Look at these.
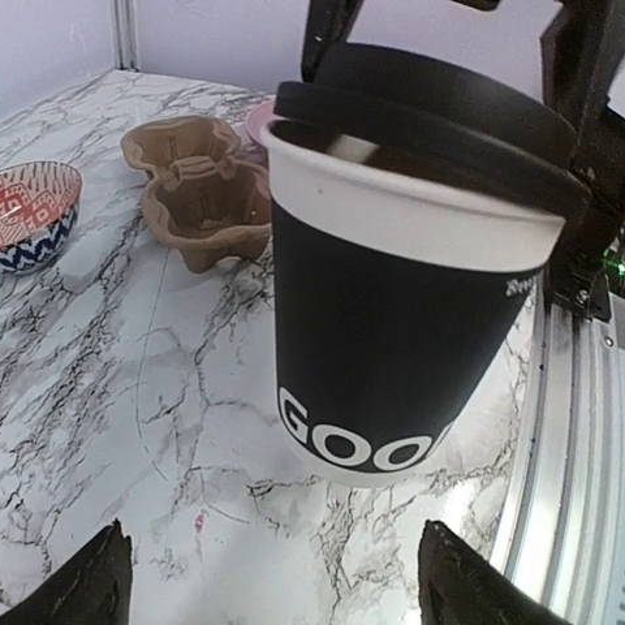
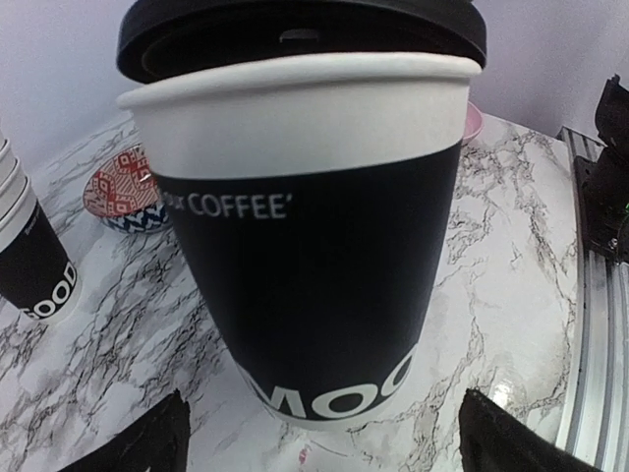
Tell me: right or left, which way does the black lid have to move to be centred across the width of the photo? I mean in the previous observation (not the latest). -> left
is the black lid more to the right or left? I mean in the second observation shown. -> left
